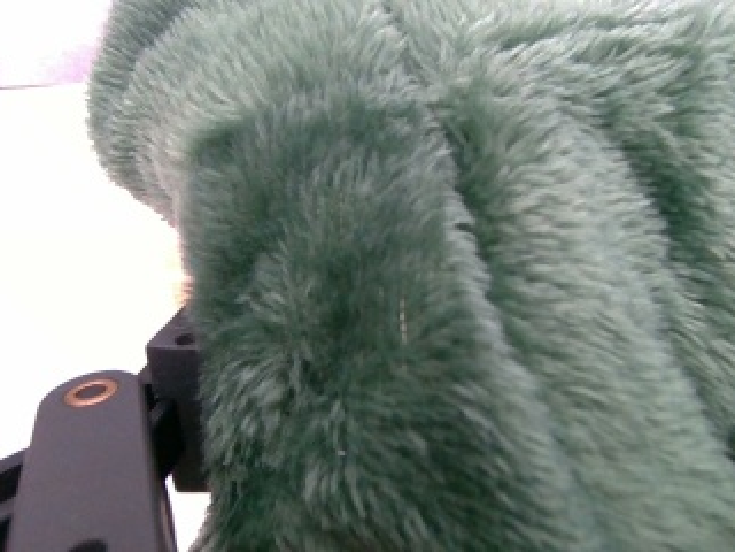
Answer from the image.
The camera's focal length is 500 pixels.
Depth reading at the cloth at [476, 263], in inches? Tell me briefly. Roughly 2.3 in from the viewpoint.
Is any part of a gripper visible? Yes, part of a gripper is visible.
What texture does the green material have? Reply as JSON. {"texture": "fluffy"}
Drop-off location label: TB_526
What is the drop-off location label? TB_526
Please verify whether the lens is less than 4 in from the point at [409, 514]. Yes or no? yes
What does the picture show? A close-up of fluffy green plush material, with part of a black gripper at the lower left against a bright white background.
